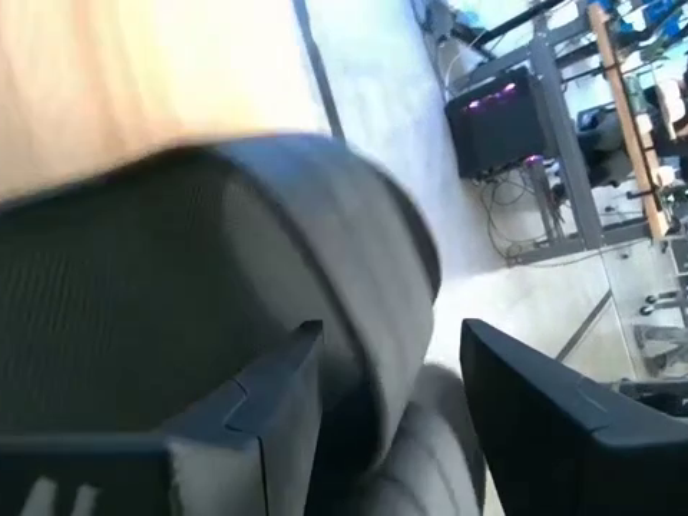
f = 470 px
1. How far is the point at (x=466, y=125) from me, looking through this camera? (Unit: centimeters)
257.0
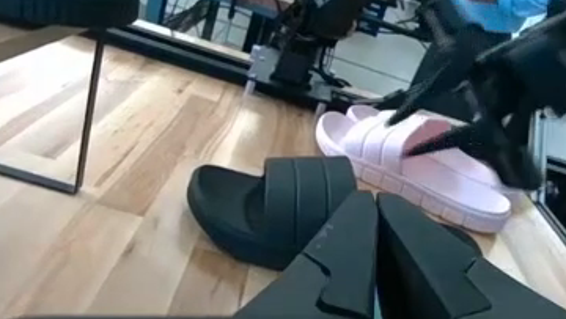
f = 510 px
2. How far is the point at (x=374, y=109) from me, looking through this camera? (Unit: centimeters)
70.2
